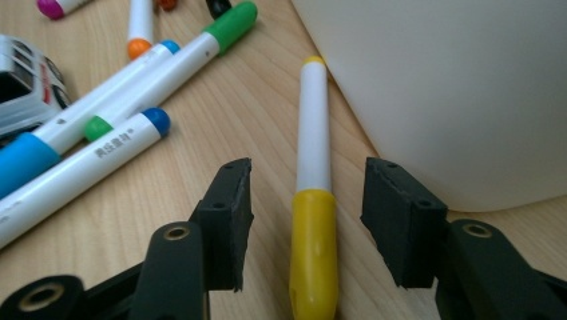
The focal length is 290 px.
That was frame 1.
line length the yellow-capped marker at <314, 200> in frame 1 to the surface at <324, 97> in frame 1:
63 mm
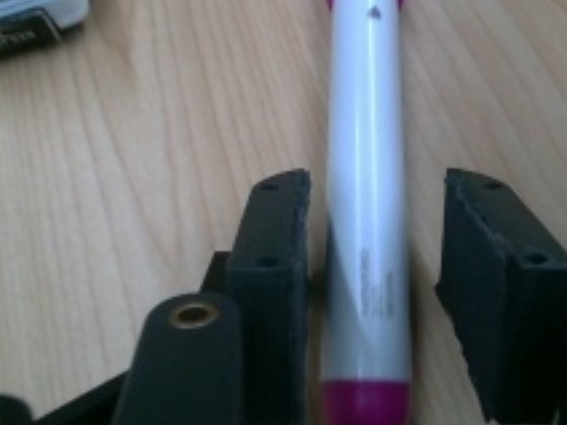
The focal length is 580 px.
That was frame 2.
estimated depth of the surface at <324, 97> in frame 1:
153 mm
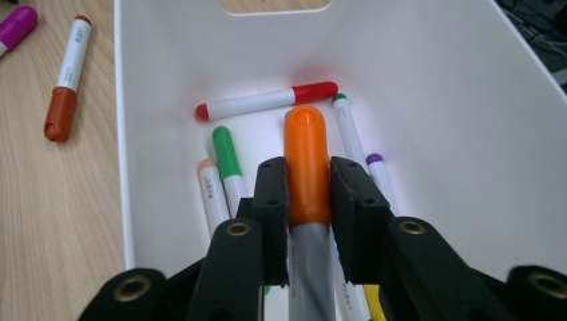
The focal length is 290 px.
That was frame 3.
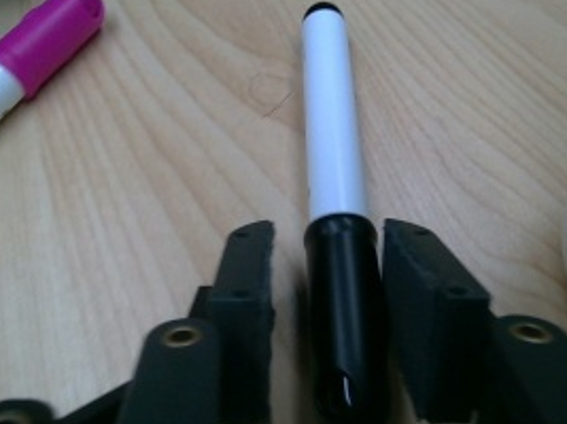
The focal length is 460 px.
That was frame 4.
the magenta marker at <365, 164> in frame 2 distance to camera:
104 mm
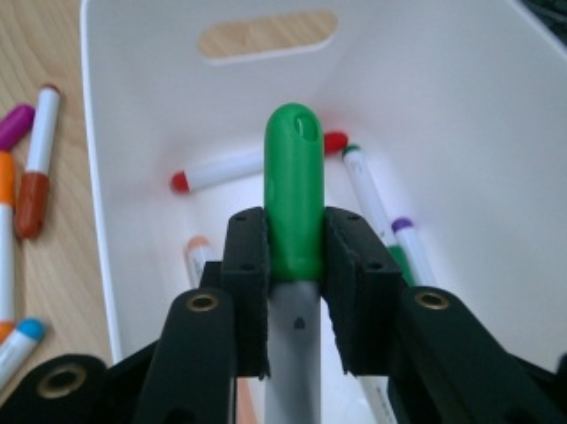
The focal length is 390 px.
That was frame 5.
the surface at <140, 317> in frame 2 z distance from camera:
112 mm
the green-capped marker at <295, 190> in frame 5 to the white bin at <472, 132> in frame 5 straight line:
152 mm
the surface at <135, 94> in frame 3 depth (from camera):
115 mm
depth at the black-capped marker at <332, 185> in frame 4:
103 mm
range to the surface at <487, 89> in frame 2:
127 mm
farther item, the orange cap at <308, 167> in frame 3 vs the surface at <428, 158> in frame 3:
the surface at <428, 158> in frame 3
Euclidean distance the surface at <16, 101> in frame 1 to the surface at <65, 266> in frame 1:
77 mm
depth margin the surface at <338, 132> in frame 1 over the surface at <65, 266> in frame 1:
39 mm
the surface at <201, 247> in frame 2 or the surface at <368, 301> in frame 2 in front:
the surface at <368, 301> in frame 2
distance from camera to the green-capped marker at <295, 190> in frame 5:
98 mm
